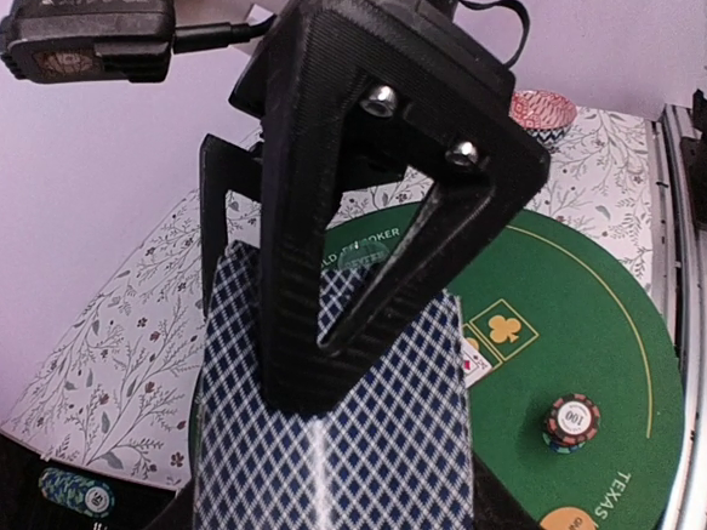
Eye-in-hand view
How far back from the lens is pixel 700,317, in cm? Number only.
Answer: 31.3
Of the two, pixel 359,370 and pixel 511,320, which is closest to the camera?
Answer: pixel 359,370
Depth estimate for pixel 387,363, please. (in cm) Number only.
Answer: 8.4
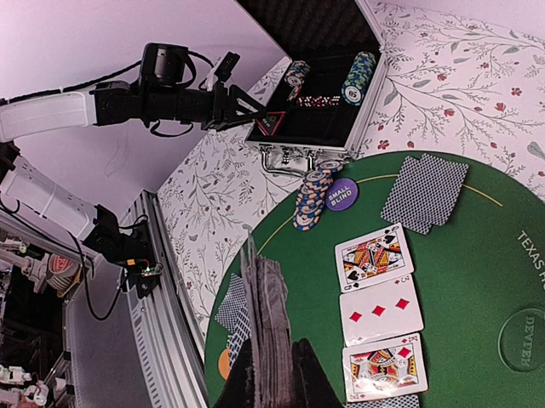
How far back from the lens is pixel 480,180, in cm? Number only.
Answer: 26.7
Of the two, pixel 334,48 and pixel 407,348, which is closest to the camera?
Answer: pixel 407,348
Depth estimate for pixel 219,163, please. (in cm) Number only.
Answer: 57.3
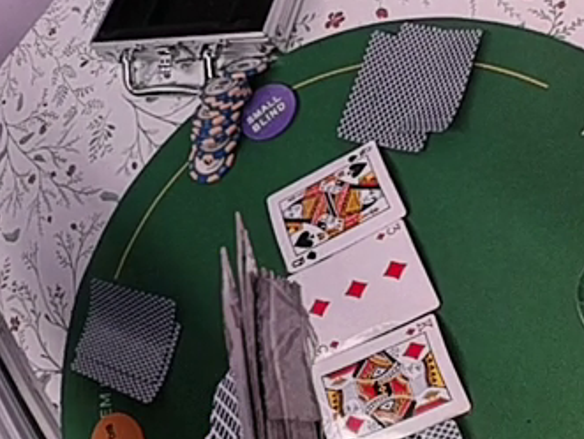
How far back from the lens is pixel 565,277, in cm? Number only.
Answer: 30.8
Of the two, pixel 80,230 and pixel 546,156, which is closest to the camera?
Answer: pixel 546,156
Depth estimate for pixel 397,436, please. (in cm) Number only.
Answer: 31.8
